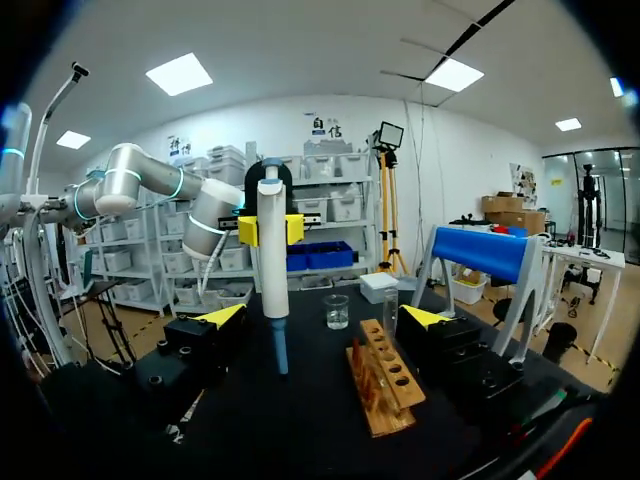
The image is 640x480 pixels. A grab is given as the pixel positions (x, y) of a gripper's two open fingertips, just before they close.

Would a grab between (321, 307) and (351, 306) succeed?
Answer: Yes

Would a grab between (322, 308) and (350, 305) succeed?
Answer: Yes

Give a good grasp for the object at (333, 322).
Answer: [[321, 310], [352, 307]]

